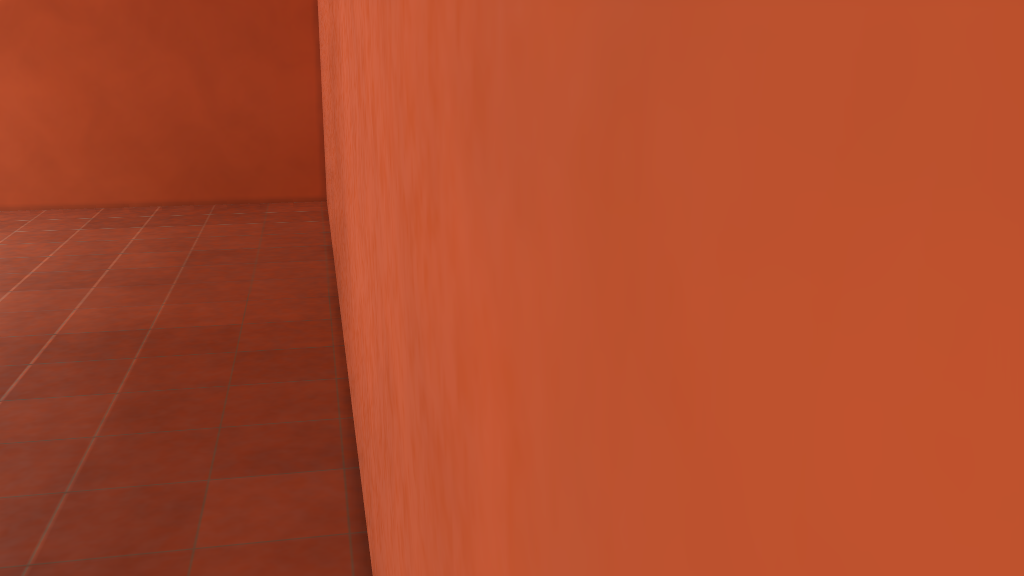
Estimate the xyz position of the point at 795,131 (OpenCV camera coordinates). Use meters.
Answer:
(0.047, -0.026, 0.160)

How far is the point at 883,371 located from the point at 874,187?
0.087 feet

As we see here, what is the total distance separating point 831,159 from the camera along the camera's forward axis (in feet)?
0.49

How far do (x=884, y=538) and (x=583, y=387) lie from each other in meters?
0.16

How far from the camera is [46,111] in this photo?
5705 millimetres

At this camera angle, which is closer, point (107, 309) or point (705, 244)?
point (705, 244)

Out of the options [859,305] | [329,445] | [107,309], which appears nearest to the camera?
[859,305]

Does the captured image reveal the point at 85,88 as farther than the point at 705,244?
Yes

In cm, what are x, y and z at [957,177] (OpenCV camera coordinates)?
(5.6, -1.4, 12.0)

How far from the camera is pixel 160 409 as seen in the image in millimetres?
2803

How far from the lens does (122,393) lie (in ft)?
9.59

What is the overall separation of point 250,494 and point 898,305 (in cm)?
231.9

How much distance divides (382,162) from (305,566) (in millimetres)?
1175

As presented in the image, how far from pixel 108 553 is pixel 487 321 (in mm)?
1866

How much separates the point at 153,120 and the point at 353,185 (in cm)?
439.6

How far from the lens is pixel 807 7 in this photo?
0.15 m

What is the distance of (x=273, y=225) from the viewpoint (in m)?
5.42

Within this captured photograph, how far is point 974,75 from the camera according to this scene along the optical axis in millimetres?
116

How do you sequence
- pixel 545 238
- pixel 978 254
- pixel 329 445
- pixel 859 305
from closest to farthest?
1. pixel 978 254
2. pixel 859 305
3. pixel 545 238
4. pixel 329 445

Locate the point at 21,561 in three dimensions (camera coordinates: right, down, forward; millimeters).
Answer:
(-1027, 573, 2003)

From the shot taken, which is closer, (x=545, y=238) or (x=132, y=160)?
(x=545, y=238)

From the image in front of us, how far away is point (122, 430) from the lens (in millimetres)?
2655

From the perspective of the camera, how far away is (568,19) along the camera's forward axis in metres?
0.29
